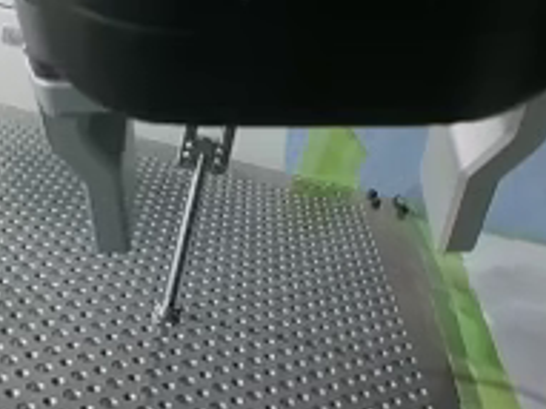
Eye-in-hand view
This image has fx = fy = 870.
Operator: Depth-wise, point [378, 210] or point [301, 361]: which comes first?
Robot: point [301, 361]
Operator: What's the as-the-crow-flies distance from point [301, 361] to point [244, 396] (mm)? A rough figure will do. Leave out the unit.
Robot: 67
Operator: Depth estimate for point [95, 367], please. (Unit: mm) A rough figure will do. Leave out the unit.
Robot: 492
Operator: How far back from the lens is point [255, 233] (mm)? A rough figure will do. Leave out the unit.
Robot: 760
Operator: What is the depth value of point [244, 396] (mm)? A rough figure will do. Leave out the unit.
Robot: 505
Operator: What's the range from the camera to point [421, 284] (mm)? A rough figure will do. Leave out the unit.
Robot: 745
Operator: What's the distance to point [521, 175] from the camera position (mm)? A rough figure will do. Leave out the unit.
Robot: 1170
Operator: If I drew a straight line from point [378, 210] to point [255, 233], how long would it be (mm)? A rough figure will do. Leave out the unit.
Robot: 200
